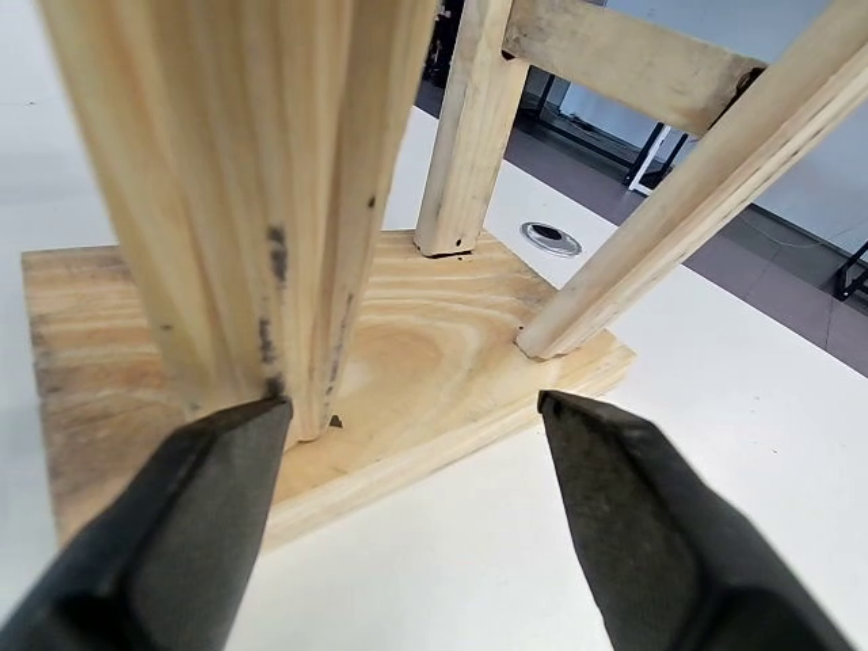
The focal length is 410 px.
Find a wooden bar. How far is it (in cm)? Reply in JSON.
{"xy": [815, 84], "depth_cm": 10.2}
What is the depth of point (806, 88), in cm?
10.3
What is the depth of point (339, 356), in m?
0.11
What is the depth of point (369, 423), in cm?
14.6
